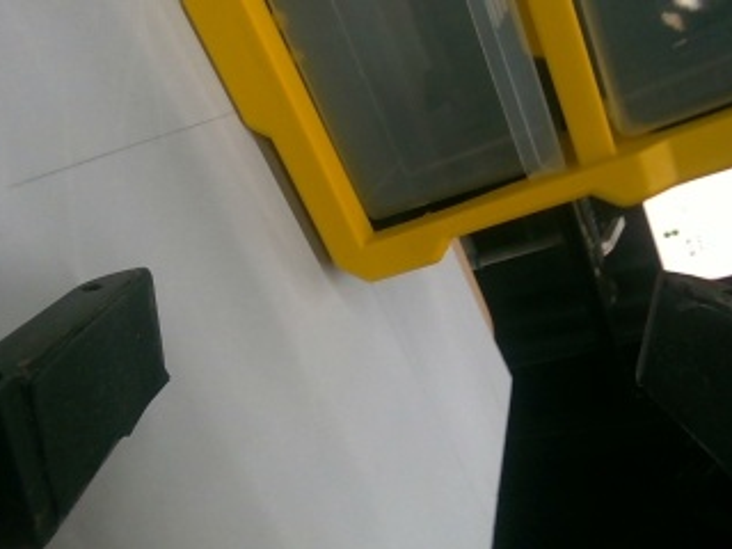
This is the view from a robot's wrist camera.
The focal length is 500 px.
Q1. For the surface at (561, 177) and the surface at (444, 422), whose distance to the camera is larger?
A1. The surface at (444, 422) is further.

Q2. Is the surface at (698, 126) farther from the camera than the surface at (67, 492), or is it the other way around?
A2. Probably the surface at (698, 126).

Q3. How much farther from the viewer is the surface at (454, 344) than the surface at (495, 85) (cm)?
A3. It's 17.7 centimeters deeper.

